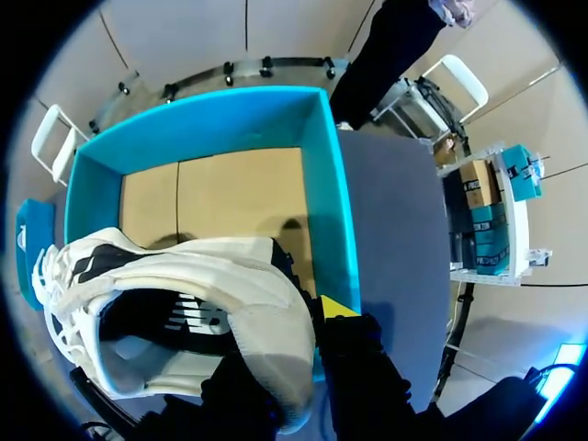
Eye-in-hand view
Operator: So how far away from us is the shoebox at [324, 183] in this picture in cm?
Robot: ~20.2cm
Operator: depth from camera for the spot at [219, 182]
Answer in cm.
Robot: ~27.5cm
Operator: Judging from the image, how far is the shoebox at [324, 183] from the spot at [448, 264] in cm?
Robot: ~36.3cm
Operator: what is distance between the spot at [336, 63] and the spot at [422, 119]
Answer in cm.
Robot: ~96.0cm
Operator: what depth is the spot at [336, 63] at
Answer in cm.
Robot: ~131.7cm
